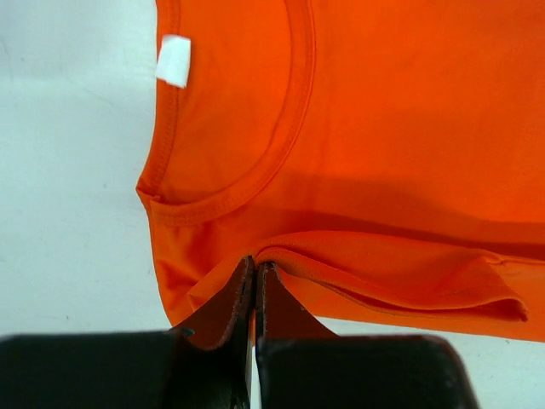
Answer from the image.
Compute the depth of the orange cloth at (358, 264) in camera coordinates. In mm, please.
190 mm.
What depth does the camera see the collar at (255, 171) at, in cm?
20 cm.
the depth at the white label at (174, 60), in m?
0.18 m.
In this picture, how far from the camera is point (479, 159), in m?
0.19 m.
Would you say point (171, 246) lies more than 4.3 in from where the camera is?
Yes.
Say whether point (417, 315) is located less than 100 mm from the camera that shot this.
No.
